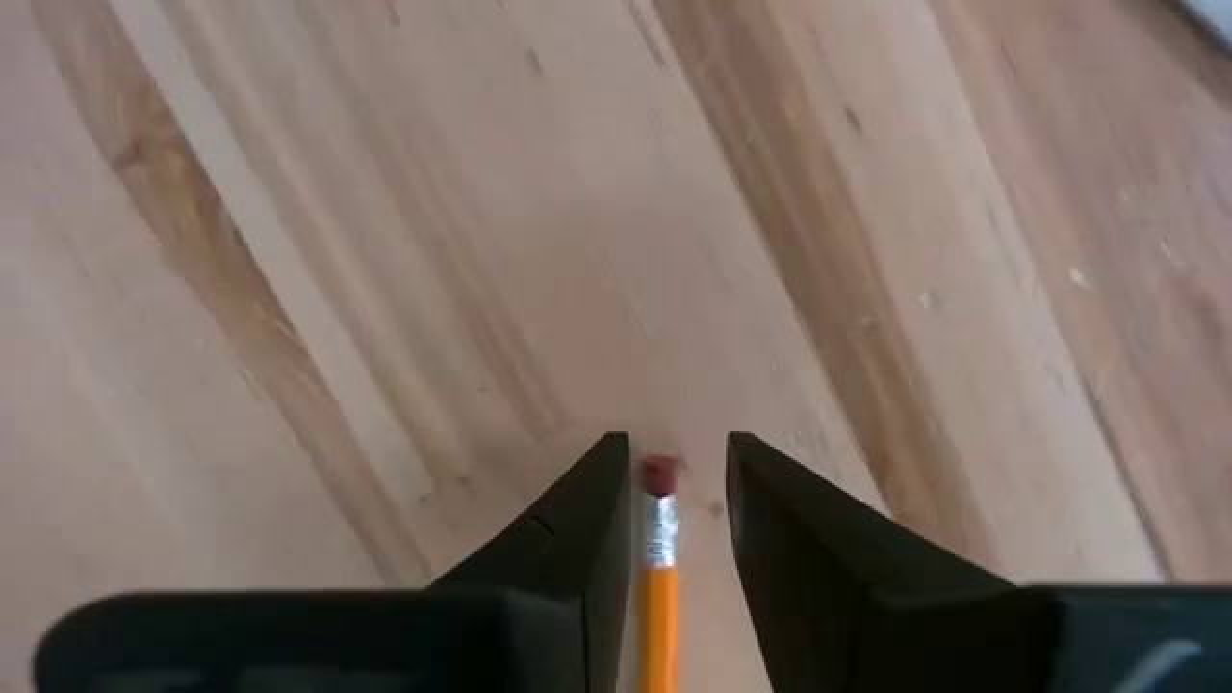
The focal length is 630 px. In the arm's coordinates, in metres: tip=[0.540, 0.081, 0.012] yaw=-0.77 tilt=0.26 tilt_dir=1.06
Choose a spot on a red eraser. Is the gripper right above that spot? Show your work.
Red eraser: pixel (661, 464)
Going straight down, the gripper lands at: (686, 443)
Gap right in the image ≈ -0.004 m
Gap up in the image ≈ -0.004 m
Image right, in the arm's axes = (cos(yaw), sin(yaw)) = (cos(-0.77), sin(-0.77)) = (0.718, -0.696)
Image up, in the arm's axes = (-sin(yaw), cos(yaw)) = (0.696, 0.718)
Move = gap right * image right + gap up * image up = -0.004 * (0.718, -0.696) + (-0.004) * (0.696, 0.718) = (-0.006, 0.000) m
New position = tip + move = (0.540, 0.081) + (-0.006, 0.000) = (0.534, 0.081) m
Length of the move = sqrt((-0.006)^2 + 0.000^2) = 0.006 m
Lined up (within 0.02 m)? 0.006 < 0.02, so yes
